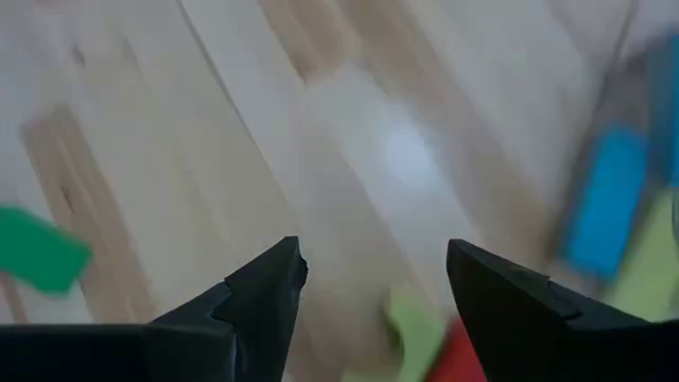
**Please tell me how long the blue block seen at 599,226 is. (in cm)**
7.9 centimetres

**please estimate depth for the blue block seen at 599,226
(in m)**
0.170 metres

